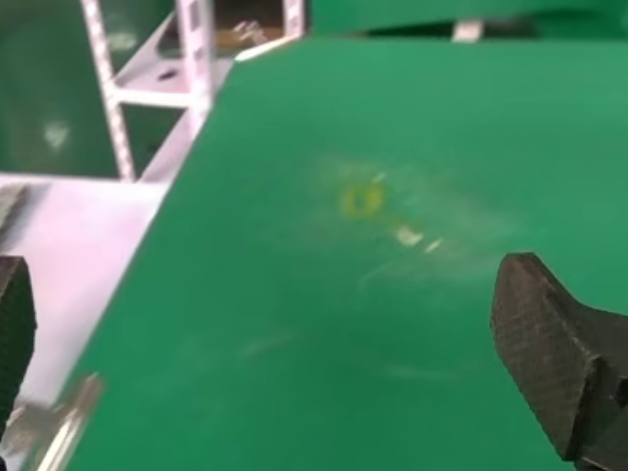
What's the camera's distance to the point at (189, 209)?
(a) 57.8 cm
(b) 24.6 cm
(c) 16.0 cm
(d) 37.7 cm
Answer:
(a) 57.8 cm
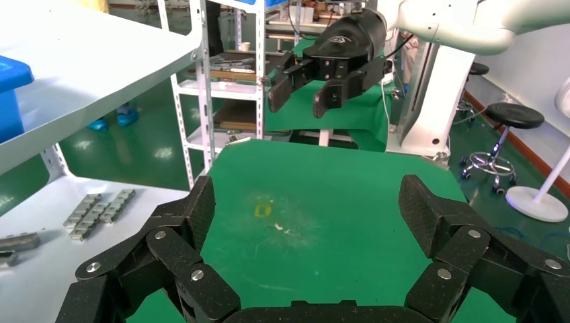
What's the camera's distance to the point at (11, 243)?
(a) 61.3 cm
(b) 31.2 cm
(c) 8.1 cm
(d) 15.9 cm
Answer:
(a) 61.3 cm
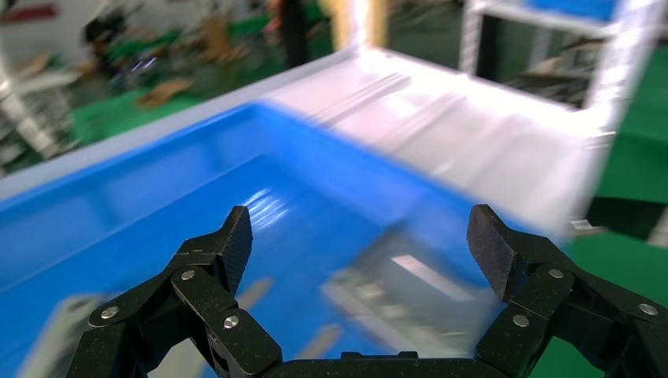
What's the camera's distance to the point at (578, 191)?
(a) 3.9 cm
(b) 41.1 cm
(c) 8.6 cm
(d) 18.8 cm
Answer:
(b) 41.1 cm
